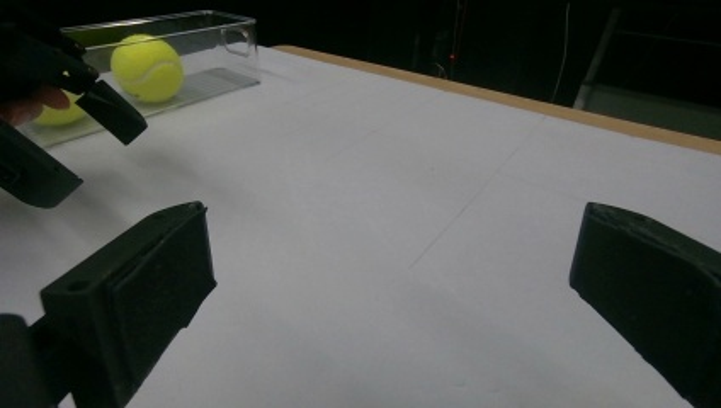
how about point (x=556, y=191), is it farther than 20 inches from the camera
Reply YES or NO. NO
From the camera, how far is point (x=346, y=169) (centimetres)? Approximately 29.5 centimetres.
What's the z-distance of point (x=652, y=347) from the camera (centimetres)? I'd estimate 7.2 centimetres.
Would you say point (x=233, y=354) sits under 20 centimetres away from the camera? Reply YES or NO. YES
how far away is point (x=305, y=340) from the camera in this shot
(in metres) Looks like 0.170 metres.
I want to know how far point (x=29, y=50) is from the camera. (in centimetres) It's roughly 20.6 centimetres from the lens.
